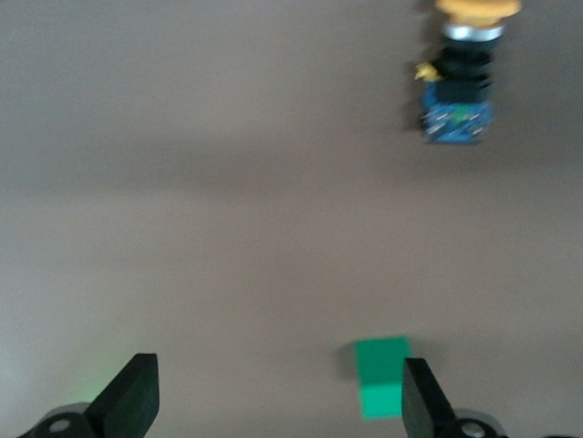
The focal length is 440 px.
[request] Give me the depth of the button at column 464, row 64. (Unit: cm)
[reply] Somewhere near 23.3 cm.
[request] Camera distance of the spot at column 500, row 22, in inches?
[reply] The spot at column 500, row 22 sits about 8.6 in away.
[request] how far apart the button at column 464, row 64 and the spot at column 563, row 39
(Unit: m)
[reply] Straight line: 0.068 m.
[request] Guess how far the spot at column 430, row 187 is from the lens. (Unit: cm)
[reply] Around 30.8 cm.
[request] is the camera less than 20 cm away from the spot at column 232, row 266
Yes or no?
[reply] no
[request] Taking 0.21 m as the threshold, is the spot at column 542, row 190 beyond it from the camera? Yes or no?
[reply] yes
